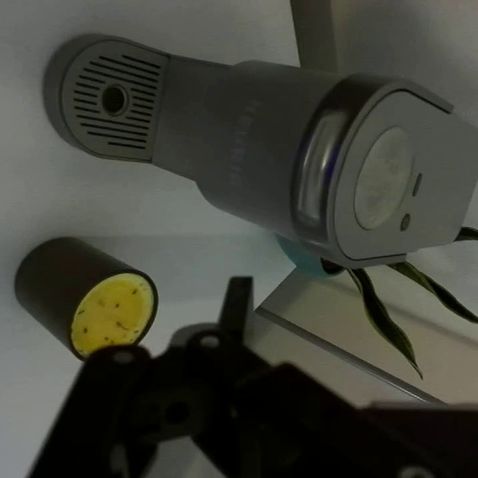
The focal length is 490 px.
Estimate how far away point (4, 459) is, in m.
0.506
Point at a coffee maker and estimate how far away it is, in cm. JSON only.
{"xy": [265, 139], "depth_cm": 31.1}
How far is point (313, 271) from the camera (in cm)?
74.5
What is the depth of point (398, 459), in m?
0.072
